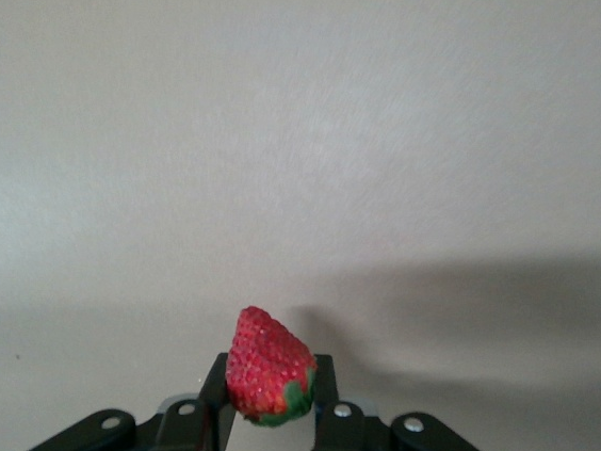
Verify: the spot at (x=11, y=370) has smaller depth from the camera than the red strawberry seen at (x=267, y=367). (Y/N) N
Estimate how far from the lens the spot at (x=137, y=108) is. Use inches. 7.6
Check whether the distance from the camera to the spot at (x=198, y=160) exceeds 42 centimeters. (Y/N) N
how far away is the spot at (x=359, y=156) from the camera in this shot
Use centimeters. 16.3
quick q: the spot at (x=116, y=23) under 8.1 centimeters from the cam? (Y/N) N
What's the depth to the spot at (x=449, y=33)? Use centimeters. 15.0
